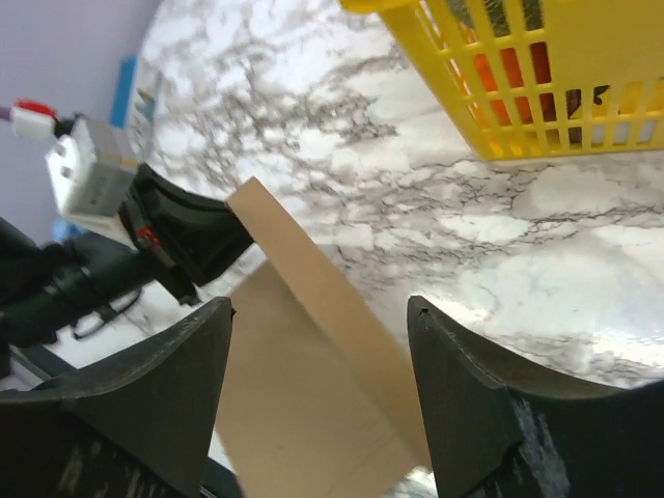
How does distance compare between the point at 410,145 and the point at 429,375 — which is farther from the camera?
the point at 410,145

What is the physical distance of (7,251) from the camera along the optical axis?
23.8 cm

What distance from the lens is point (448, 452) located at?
0.096 metres

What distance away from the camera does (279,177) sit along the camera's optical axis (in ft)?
1.586

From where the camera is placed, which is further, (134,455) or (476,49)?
(476,49)

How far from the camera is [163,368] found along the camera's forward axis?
0.089 m

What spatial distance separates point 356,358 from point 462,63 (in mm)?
181

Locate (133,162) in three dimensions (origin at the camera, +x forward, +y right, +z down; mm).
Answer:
(225, -112, -49)

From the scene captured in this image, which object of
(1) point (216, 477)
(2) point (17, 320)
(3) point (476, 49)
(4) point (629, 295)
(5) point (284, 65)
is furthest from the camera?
(5) point (284, 65)

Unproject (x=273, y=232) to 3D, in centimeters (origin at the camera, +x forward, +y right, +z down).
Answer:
(28.8, -4.3, -1.3)

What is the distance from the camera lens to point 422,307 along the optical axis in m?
0.127

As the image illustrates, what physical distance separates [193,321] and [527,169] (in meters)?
0.327

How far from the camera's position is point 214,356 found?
12.5cm

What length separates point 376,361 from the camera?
0.771ft

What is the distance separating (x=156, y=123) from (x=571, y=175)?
582 millimetres

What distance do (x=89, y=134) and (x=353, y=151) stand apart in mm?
277

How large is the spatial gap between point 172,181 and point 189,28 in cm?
28.8

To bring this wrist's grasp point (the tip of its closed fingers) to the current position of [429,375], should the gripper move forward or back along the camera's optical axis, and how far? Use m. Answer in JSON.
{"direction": "back", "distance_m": 0.036}

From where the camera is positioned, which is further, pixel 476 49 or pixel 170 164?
pixel 170 164

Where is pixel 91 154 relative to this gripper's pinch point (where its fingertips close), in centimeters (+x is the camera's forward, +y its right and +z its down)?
(5.9, -12.0, -7.0)

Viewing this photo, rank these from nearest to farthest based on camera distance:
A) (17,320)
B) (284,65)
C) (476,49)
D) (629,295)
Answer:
(476,49) < (17,320) < (629,295) < (284,65)

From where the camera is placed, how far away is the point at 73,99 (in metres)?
0.680

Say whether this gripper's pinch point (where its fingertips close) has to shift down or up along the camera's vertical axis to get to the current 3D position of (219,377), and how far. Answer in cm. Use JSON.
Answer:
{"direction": "down", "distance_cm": 2.1}

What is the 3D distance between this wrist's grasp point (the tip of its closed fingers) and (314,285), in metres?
0.111

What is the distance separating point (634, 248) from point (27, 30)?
0.829m

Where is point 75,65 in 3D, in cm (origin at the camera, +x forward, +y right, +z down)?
(67.4, -43.5, -31.0)

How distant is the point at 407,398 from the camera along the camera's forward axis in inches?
8.85
